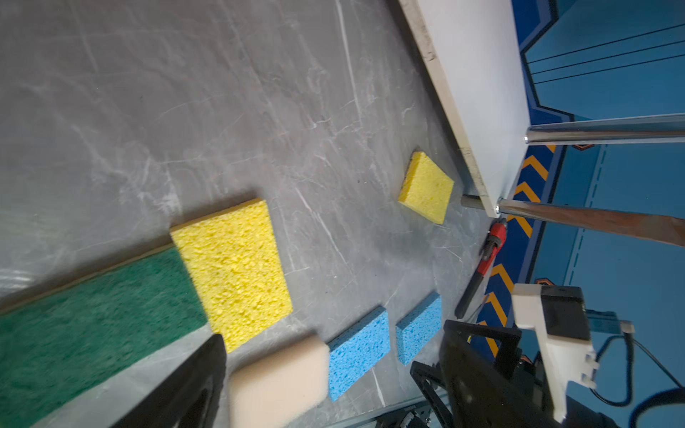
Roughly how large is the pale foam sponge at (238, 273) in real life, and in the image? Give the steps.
Physical size ≈ 11.9 cm
Opposite edges: (216, 212), (259, 332)
Size in the image = √((259 - 216)² + (332 - 212)²) = 127 px
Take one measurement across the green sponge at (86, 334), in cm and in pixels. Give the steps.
Physical size ≈ 6.6 cm
Opposite edges: (67, 289), (106, 379)
Size in the image = √((106 - 67)² + (379 - 289)²) = 98 px
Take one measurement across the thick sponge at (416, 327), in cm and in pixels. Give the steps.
Physical size ≈ 12.4 cm
Opposite edges: (397, 349), (441, 301)
Size in the image = √((441 - 397)² + (349 - 301)²) = 65 px
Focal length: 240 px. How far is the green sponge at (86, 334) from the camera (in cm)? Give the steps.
Distance from the camera = focal length · physical size / size in the image = 240 · 6.6 / 98 = 16.2 cm
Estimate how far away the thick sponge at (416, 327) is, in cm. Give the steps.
Distance from the camera = focal length · physical size / size in the image = 240 · 12.4 / 65 = 45.8 cm
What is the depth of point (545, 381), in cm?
21.3
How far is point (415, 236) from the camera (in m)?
0.406
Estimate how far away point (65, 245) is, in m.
0.158
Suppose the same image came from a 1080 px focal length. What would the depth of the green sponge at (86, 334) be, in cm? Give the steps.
Distance from the camera = focal length · physical size / size in the image = 1080 · 6.6 / 98 = 72.7 cm
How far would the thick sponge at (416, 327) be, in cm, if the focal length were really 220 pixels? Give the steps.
Distance from the camera = focal length · physical size / size in the image = 220 · 12.4 / 65 = 42.0 cm
